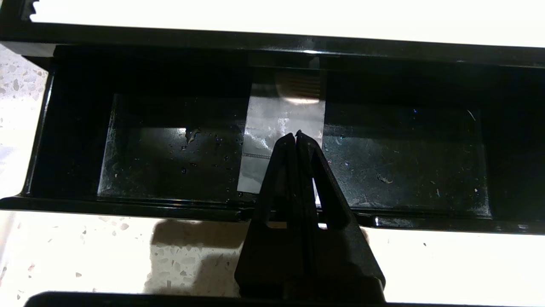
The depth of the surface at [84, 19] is 94 millimetres.
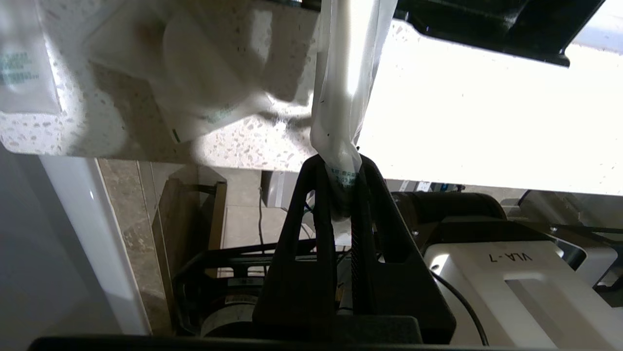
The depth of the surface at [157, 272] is 745 millimetres.
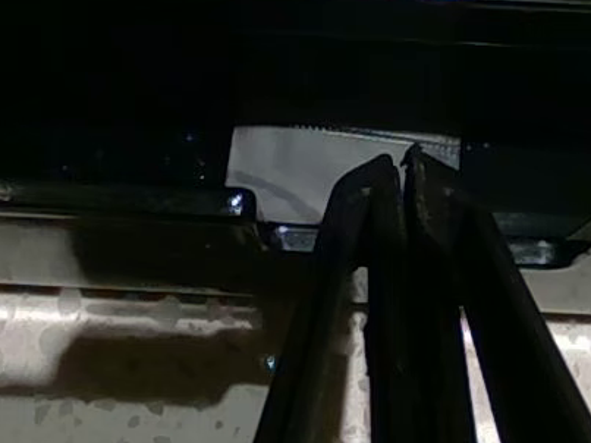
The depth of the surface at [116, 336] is 169 millimetres.
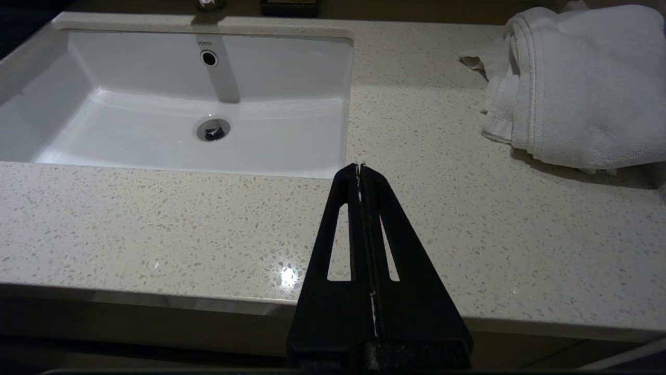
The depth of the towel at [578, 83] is 270 millimetres.
